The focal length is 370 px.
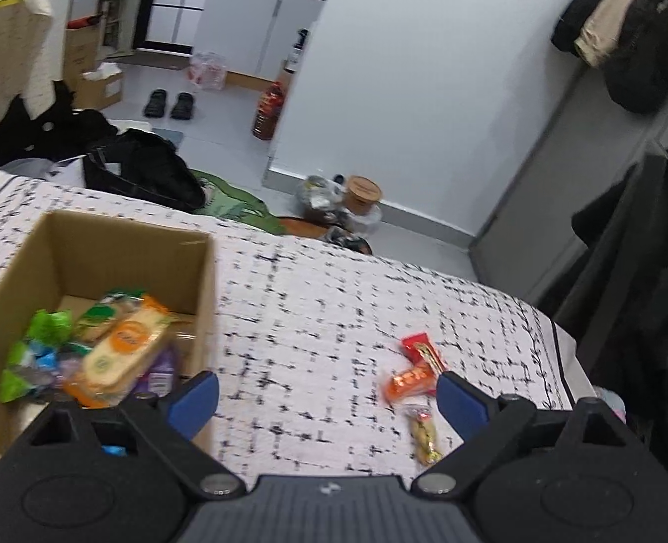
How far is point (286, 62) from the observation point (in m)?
1.533

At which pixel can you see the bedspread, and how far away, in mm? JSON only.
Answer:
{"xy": [312, 314], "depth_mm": 380}

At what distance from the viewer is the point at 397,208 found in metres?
1.477

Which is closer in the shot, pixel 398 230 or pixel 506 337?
pixel 506 337

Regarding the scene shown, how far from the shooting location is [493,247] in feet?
4.680

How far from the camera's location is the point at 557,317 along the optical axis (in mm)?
507

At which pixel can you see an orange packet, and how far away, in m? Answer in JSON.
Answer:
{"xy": [407, 384], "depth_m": 0.321}

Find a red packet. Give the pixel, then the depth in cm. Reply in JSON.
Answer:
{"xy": [422, 350], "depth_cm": 36.6}

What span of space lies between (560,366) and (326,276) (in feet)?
1.142

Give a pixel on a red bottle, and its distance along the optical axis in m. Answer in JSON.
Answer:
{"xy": [269, 112], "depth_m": 1.593}

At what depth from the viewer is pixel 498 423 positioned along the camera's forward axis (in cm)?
7.9

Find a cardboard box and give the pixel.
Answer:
(206,273)

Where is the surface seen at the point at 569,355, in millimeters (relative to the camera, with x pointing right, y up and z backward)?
(330, -113, -432)

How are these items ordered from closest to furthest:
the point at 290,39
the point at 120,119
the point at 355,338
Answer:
the point at 355,338 < the point at 120,119 < the point at 290,39

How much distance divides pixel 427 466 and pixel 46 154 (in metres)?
1.438

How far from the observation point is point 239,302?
36.9cm

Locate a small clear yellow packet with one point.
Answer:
(425, 432)

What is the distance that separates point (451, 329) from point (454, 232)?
1.218 m

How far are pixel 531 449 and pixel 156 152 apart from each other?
1.168 m

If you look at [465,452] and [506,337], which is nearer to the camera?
[465,452]

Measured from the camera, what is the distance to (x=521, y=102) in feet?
3.797

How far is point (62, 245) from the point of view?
257 mm

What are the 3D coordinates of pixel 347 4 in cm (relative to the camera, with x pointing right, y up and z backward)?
(4.8, 87.7, -98.1)
